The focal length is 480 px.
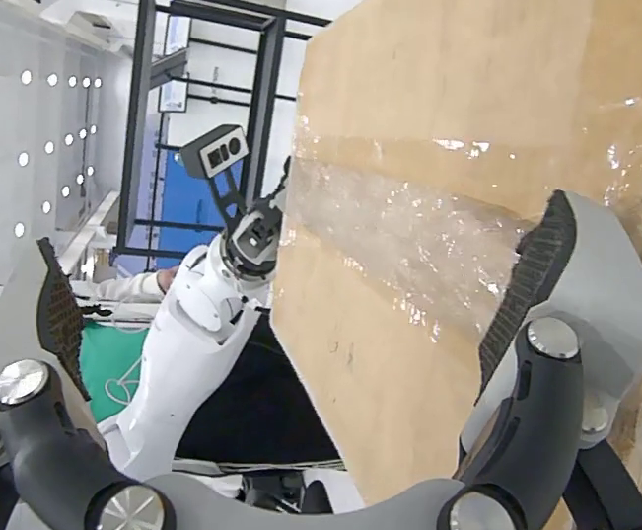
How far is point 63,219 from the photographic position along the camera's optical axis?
239.85 inches

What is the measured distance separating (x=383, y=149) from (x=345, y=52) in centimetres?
9.2

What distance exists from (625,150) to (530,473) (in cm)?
7.6

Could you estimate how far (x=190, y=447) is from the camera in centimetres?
85.8

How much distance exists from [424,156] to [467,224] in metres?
0.042

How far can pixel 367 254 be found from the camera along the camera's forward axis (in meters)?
0.235

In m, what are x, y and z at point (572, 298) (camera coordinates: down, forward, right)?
(0.007, 0.085, 0.043)

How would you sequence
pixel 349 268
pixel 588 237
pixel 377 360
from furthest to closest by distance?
pixel 349 268 > pixel 377 360 > pixel 588 237

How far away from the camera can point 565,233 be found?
3.67 inches

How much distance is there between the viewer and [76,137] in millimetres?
5995

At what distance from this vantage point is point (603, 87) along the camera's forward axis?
0.107m

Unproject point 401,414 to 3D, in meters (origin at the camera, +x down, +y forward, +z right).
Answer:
(0.060, 0.196, 0.029)

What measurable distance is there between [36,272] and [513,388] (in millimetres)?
100

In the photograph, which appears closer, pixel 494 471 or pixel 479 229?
pixel 494 471

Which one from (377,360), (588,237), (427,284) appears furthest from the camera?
(377,360)

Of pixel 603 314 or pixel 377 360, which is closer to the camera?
pixel 603 314

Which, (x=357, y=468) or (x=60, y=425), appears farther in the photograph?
(x=357, y=468)

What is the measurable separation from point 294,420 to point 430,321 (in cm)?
77.1

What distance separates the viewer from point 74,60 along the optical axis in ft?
18.765

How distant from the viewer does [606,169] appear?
107 mm

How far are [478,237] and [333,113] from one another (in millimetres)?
169

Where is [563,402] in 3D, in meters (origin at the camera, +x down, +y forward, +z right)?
(0.021, 0.073, 0.036)

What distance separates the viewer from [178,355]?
0.578 m
